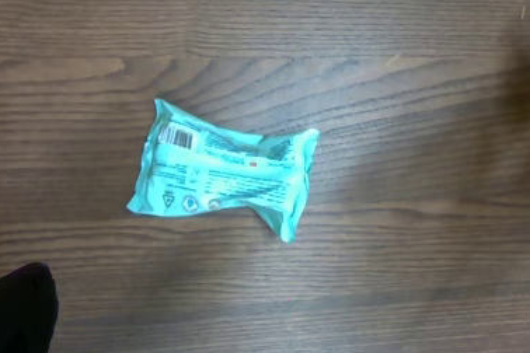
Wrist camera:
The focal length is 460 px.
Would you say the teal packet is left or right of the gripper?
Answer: left
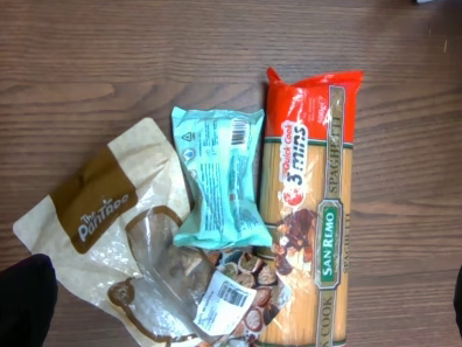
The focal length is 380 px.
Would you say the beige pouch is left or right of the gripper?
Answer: left
